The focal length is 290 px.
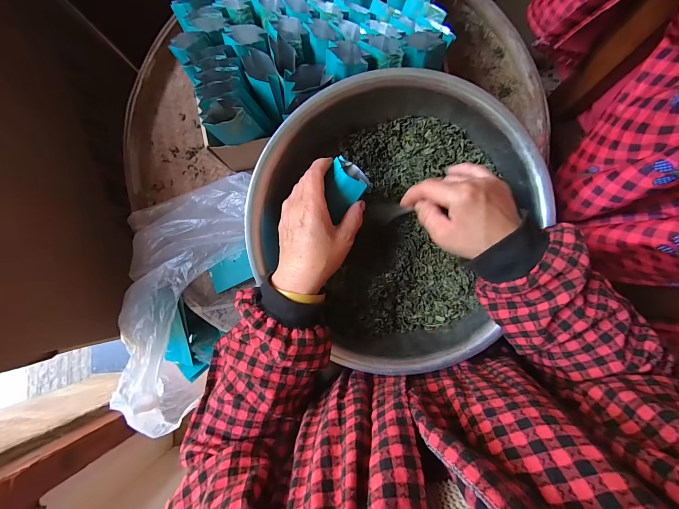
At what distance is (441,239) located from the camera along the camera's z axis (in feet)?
0.97

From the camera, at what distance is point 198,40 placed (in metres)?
0.34

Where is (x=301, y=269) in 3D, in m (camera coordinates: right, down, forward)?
(-0.038, 0.015, 0.297)

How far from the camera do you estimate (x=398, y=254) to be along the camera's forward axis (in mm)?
381

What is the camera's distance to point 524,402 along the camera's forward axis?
0.774ft

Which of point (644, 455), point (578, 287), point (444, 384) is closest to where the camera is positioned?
point (644, 455)

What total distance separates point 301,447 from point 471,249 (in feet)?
0.81

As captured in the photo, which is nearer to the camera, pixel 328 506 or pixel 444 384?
pixel 328 506

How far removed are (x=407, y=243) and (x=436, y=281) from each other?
61 millimetres

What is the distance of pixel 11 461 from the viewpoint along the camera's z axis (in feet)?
1.66

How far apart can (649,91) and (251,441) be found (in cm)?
53.9

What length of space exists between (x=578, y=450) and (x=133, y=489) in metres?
0.86

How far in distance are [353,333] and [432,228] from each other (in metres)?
0.18

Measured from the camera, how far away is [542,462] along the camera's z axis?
0.19 m

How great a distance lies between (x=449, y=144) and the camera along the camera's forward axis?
363 millimetres

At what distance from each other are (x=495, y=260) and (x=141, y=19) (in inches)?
43.35

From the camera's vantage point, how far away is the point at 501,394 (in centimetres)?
25.3

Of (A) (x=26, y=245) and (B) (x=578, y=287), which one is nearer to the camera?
(B) (x=578, y=287)

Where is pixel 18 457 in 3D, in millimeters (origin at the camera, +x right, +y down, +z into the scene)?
(-562, 357, 516)

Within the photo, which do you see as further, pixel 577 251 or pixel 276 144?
pixel 276 144

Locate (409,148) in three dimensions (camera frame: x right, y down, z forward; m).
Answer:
(0.092, -0.139, 0.385)

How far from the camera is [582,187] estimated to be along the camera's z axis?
0.35 meters

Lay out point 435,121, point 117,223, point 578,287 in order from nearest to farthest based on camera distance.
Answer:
point 578,287 → point 435,121 → point 117,223
